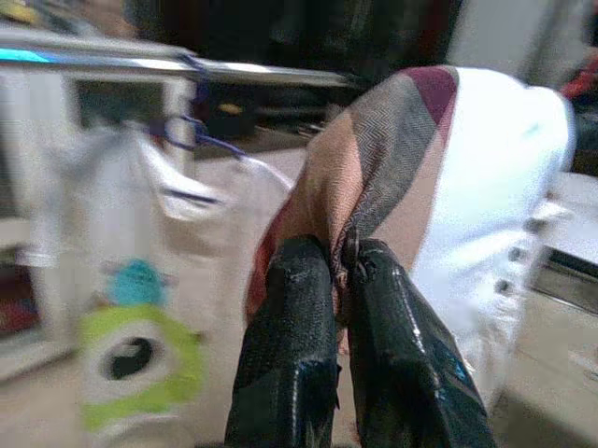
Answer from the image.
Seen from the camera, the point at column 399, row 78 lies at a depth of 12 cm.
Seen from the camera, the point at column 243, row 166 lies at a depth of 50 cm.
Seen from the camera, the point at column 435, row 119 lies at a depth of 13 cm.
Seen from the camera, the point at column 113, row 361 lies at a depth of 67 cm.
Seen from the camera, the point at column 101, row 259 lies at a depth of 56 cm.
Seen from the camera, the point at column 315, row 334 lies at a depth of 6 cm.
